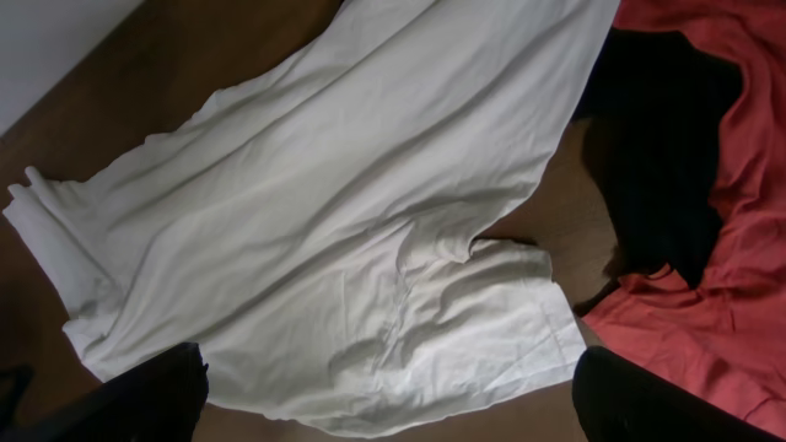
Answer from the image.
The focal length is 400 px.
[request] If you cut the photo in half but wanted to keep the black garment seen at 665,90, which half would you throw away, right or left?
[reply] Left.
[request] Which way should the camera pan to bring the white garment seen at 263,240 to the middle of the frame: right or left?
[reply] Left.
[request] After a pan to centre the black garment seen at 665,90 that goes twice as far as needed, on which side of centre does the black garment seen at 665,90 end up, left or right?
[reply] Left.
